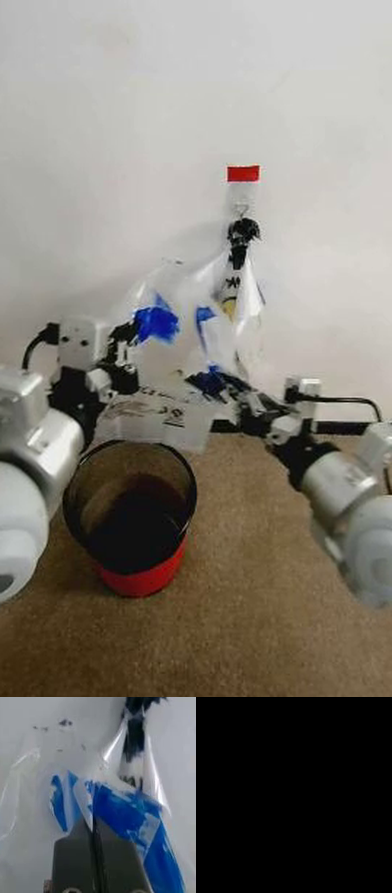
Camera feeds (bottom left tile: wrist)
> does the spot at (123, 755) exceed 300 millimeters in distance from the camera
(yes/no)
yes
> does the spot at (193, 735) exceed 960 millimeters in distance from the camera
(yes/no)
no
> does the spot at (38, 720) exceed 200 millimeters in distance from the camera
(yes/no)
yes
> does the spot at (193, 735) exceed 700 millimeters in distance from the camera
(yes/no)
no
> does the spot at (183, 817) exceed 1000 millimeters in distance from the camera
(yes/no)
no
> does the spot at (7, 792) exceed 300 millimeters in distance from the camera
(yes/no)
yes
